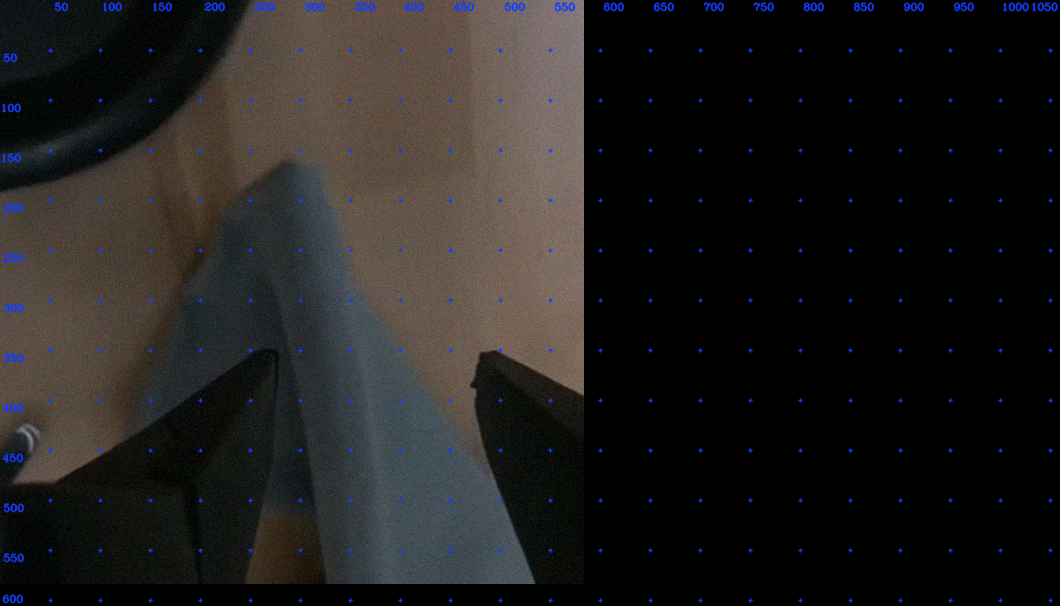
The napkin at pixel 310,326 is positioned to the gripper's left.
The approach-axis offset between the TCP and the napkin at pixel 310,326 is 0.057 meters.
